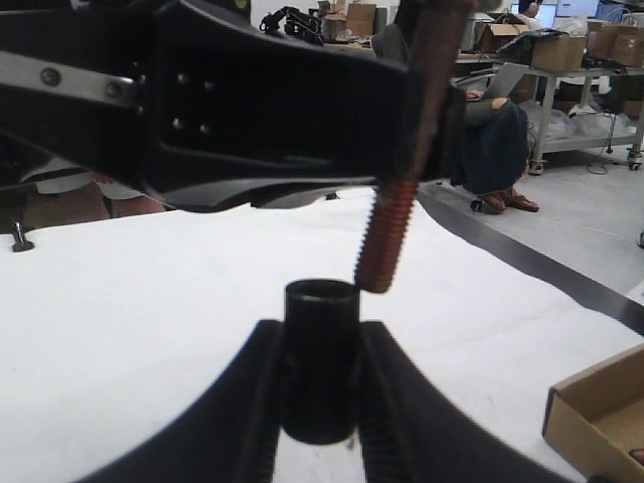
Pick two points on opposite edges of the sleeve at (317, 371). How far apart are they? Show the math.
Physical size: about 3.5 cm
Edge pixels: (314, 444), (321, 279)
Apparent size = sqrt((321 - 314)^2 + (444 - 279)^2) = 165 px
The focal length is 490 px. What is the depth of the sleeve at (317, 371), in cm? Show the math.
Depth = focal length * physical size / apparent size = 490 * 3.5 / 165 = 10.4 cm
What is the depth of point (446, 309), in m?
0.474
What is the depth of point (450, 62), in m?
0.101
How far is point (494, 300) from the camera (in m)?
0.491
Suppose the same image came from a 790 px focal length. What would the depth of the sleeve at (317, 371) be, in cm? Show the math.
Depth = focal length * physical size / apparent size = 790 * 3.5 / 165 = 16.8 cm
